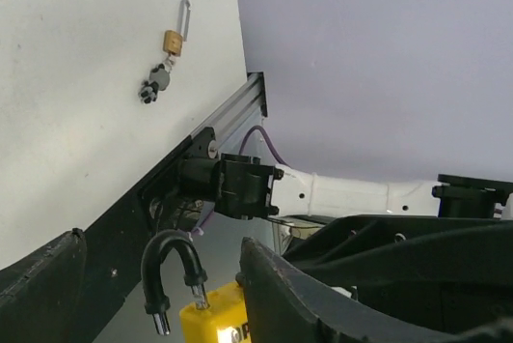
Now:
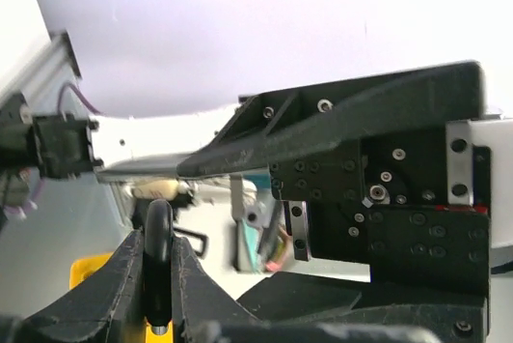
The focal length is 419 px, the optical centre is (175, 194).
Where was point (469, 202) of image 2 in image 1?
moved
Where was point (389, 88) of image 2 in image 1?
moved
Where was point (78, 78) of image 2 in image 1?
[264, 116]
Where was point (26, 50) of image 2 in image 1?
[224, 89]
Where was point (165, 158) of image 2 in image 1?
[338, 217]
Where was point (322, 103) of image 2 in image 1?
moved
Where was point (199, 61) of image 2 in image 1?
[395, 117]
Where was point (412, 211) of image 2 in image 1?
moved
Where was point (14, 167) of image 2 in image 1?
[193, 197]
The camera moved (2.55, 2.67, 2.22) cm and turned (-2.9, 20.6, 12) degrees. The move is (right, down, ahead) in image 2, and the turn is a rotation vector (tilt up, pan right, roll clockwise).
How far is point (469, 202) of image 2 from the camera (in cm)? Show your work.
Match in image 1: it moved, so can't triangulate
Depth ≈ 18.1 cm
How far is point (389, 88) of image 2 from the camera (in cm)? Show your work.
Match in image 1: it moved, so can't triangulate
Depth ≈ 16.4 cm
